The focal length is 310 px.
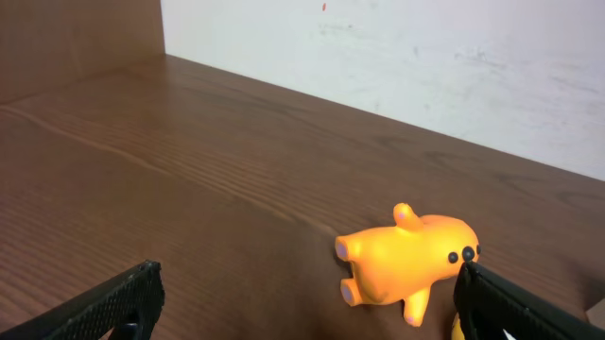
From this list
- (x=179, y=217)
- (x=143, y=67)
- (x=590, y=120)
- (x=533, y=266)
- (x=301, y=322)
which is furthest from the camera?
(x=143, y=67)

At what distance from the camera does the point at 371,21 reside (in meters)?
0.529

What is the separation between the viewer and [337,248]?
26.3 cm

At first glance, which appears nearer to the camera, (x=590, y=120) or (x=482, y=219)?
(x=482, y=219)

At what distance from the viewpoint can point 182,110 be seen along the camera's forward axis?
0.507 metres

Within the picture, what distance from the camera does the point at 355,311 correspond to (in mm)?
266

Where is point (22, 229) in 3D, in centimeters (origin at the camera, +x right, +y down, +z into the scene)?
(-26.2, 5.5, 28.1)

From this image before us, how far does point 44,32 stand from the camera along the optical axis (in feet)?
1.543

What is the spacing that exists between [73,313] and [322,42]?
1.921 ft

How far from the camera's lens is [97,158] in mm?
377

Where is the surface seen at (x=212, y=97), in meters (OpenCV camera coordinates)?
(-0.169, -0.133, 0.559)

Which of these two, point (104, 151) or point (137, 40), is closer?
point (104, 151)

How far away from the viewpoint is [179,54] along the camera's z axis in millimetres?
692

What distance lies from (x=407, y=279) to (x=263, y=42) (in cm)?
53.1

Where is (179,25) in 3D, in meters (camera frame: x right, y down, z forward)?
(-0.270, -0.311, 0.654)

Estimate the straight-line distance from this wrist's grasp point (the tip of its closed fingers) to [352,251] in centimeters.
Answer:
16.3

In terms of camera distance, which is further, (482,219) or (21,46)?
(21,46)

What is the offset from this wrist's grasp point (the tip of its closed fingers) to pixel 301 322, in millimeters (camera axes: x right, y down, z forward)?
(-2, 91, 156)

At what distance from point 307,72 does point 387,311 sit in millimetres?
477

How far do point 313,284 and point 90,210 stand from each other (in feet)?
0.781

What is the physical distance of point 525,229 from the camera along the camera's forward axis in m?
0.396

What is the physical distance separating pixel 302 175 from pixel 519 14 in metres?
0.409

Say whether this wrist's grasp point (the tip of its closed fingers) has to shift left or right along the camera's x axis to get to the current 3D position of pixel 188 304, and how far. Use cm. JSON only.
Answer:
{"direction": "left", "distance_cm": 9.4}

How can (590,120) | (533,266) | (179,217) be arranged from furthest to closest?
1. (590,120)
2. (533,266)
3. (179,217)

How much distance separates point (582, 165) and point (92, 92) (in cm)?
85.8

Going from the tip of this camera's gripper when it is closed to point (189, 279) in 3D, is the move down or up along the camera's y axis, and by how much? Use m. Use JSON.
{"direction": "down", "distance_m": 0.061}

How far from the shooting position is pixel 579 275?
346mm
